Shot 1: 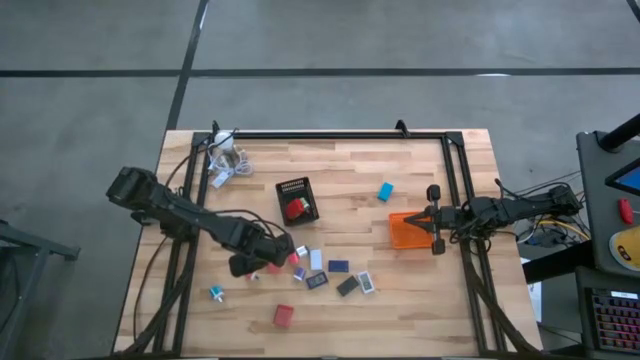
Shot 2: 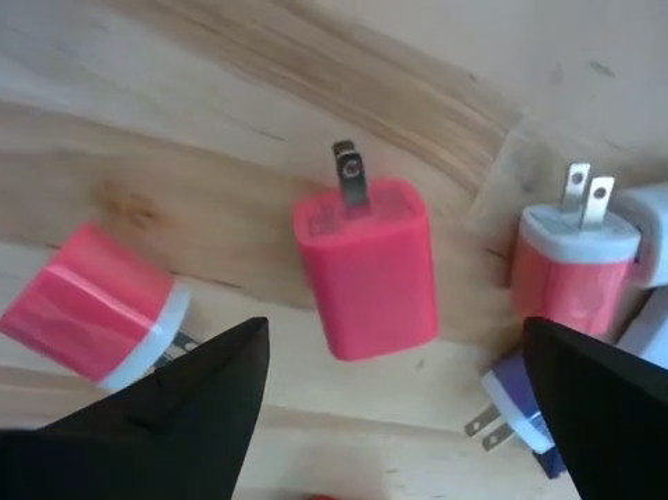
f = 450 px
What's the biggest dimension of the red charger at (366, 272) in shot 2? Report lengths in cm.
Around 6.0 cm.
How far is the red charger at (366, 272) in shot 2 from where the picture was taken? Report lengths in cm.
Around 10.9 cm.
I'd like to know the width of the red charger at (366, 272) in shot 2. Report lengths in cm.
Around 3.1 cm.
